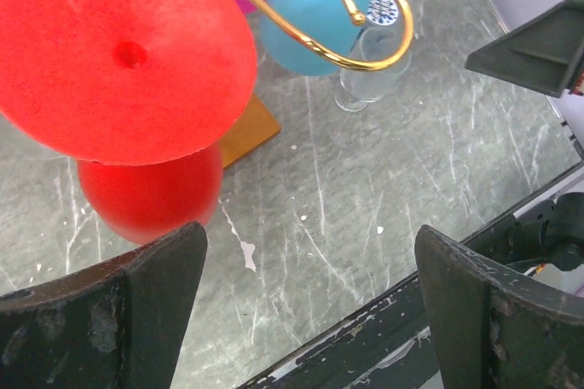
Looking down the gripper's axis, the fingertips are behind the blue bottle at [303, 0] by 18.2 cm.
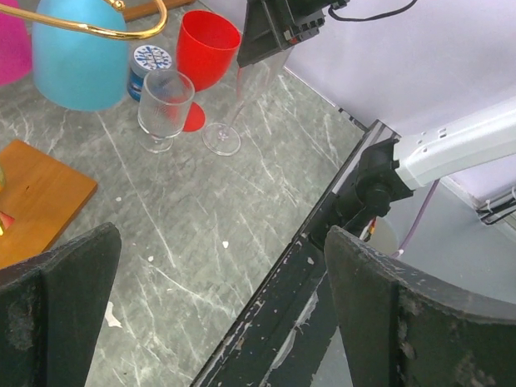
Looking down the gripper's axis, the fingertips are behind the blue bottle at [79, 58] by 18.4 cm.
